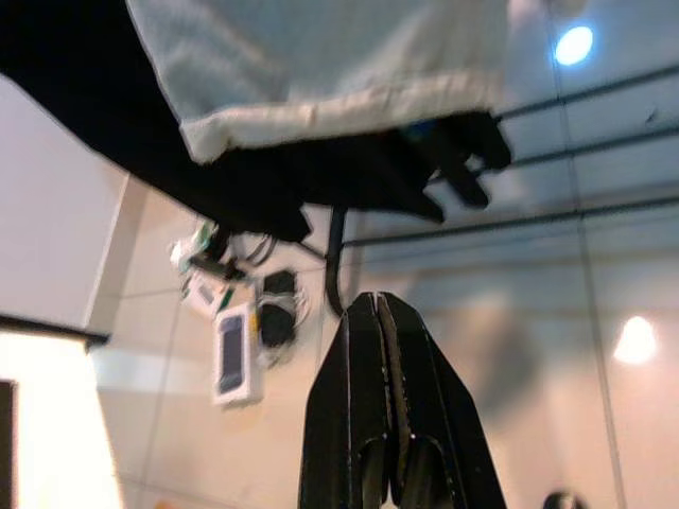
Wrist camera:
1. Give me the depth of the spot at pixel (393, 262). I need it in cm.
93.4
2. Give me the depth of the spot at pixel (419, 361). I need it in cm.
7.7
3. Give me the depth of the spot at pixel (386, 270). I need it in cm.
93.4
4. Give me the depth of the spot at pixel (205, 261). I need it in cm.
117.5
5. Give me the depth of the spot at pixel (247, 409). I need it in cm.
98.8
